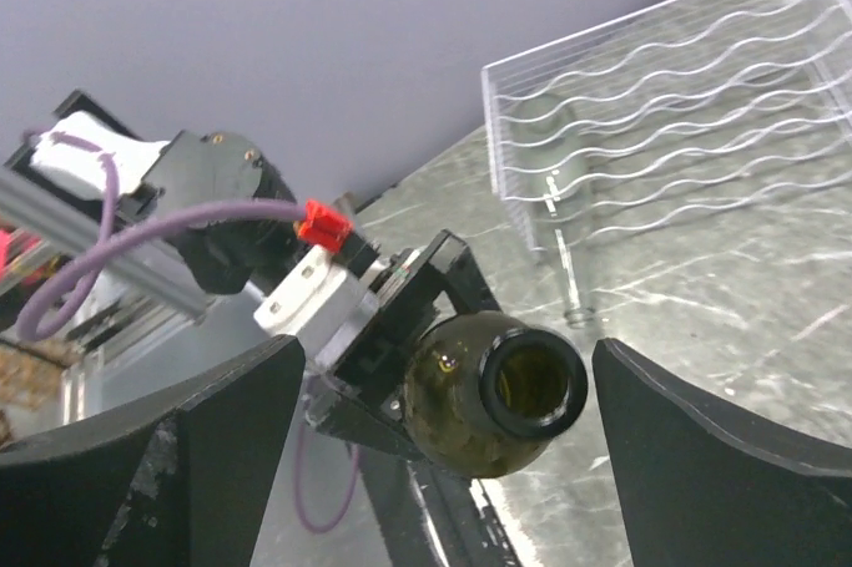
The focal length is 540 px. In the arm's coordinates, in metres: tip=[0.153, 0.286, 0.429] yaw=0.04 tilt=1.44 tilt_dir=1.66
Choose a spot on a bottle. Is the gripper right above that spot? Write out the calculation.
Bottle: at (527, 391)
Going straight down, the gripper lands at: (502, 400)
Gap right in the image ≈ 0.007 m
Gap up in the image ≈ 0.004 m
Image right, in the arm's axes = (cos(yaw), sin(yaw)) = (cos(0.04), sin(0.04)) = (0.999, 0.040)
Image up, in the arm's axes = (-sin(yaw), cos(yaw)) = (-0.040, 0.999)
Move = gap right × image right + gap up × image up = 0.007 × (0.999, 0.040) + 0.004 × (-0.040, 0.999) = (0.007, 0.004) m
Goal = tip + move = (0.153, 0.286) + (0.007, 0.004) = (0.160, 0.290) m
Distance to move = √(0.007² + 0.004²) = 0.008 m
Lined up (within 0.02 m)? 0.008 < 0.02, so yes
